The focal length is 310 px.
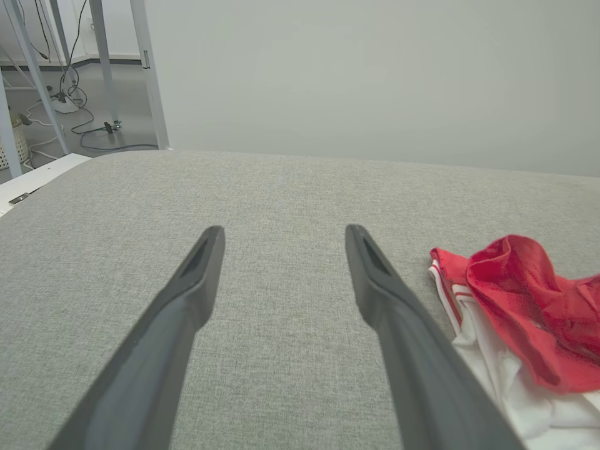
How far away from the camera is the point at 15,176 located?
0.913m

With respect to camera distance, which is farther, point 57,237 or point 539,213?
point 539,213

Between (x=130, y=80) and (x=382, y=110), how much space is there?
2.333 metres

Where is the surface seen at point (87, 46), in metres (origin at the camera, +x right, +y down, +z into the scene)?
(-1.769, -1.498, 2.315)

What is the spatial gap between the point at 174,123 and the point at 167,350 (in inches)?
28.21

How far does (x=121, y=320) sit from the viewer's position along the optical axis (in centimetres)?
20.9

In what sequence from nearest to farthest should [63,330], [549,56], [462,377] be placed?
[462,377], [63,330], [549,56]

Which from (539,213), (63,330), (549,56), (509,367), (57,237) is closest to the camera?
(509,367)

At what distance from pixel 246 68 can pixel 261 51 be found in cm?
4.4

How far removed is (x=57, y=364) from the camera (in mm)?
181

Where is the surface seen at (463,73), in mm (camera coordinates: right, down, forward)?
(303, -282, 575)

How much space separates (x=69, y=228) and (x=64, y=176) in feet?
0.513

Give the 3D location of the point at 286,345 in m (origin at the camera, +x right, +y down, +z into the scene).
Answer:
(-0.009, 0.080, 0.205)

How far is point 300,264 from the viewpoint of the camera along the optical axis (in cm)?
25.9

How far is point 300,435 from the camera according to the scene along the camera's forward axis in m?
0.169

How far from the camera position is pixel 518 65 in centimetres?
56.2

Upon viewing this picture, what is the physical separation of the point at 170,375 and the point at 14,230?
0.345 m

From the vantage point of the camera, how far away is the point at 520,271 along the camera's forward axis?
0.211 metres

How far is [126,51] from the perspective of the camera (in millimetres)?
2343

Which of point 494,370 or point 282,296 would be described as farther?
point 282,296

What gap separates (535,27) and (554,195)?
338mm

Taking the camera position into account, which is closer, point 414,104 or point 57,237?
point 57,237

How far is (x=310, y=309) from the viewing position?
0.227 meters
